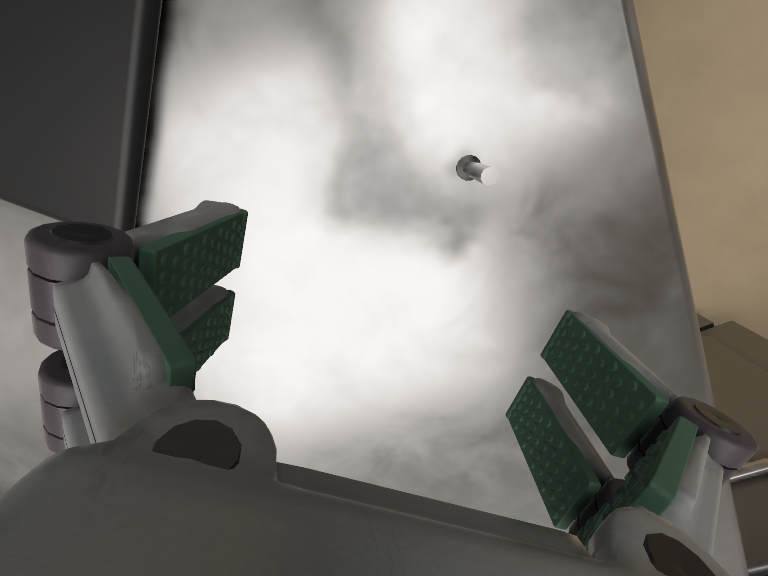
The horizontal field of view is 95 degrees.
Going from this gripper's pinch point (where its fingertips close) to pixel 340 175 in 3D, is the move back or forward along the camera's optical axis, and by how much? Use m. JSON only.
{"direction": "forward", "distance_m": 0.078}

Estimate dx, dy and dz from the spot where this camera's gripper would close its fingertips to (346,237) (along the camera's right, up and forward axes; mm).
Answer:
(-26, 45, 92)

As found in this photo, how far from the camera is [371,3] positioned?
0.570 feet

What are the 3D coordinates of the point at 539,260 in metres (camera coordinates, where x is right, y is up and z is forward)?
(0.098, 0.017, 0.223)

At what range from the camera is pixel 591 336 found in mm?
108

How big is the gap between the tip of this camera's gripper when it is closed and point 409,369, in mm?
139

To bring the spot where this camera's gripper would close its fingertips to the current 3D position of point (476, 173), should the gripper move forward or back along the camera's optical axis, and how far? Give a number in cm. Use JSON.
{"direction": "forward", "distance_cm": 3.7}

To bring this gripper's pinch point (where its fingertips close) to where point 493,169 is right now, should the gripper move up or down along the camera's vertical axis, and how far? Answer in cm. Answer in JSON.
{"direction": "up", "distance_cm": 6.5}

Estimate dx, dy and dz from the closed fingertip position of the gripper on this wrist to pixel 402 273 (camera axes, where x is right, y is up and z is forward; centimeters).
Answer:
(0.9, 2.2, 10.1)

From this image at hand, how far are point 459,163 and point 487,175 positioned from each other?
0.05 metres

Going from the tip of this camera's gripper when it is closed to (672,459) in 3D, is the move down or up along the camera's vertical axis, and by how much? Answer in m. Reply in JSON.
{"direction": "down", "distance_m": 0.017}

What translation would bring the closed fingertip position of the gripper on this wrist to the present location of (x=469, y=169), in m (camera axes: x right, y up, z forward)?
(0.041, 0.074, 0.052)

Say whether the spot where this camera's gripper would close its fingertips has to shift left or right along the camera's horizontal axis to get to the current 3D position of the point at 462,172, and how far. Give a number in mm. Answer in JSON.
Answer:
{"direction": "right", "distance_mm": 41}

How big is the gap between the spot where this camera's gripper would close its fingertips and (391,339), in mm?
123

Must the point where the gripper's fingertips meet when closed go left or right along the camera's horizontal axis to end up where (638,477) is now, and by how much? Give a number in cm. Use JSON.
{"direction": "right", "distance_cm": 4.6}

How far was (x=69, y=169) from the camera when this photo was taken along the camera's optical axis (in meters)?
0.20

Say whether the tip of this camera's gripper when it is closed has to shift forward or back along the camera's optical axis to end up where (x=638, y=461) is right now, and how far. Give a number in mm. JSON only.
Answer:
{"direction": "back", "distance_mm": 50}

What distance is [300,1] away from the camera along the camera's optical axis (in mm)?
174
